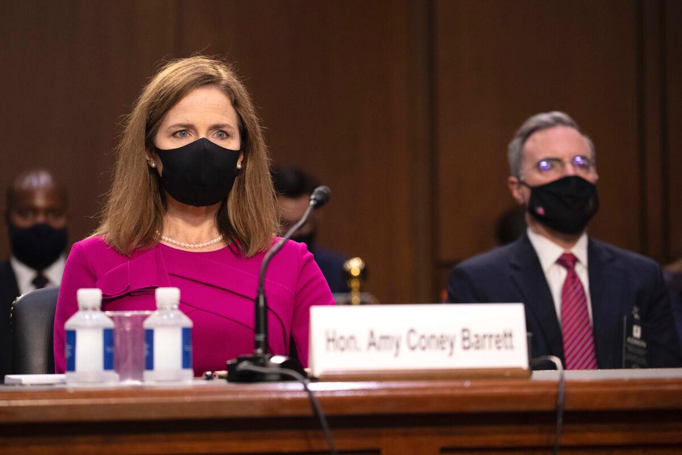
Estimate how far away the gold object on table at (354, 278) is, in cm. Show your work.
Opposite edges: (354, 257), (354, 305)
True size ≈ 11.5 cm
Size in pixels = 305 - 257 = 48 px
Focal length ≈ 3680 px
Distance from the camera = focal length · true size / size in pixels = 3680 · 11.5 / 48 = 881.7 cm
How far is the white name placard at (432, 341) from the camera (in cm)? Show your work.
Opposite edges: (309, 344), (526, 339)
True size ≈ 27.1 cm
Size in pixels = √((526 - 309)² + (344 - 339)²) = 217 px
Distance from the camera = focal length · true size / size in pixels = 3680 · 27.1 / 217 = 459.6 cm
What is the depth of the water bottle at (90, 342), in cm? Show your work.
Opposite edges: (87, 288), (92, 384)
True size ≈ 12.1 cm
Size in pixels = √((92 - 87)² + (384 - 288)²) = 96 px
Distance from the camera = focal length · true size / size in pixels = 3680 · 12.1 / 96 = 463.8 cm
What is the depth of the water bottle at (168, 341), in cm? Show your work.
Opposite edges: (167, 287), (168, 382)
True size ≈ 12.0 cm
Size in pixels = √((168 - 167)² + (382 - 287)²) = 95 px
Distance from the camera = focal length · true size / size in pixels = 3680 · 12.0 / 95 = 464.8 cm
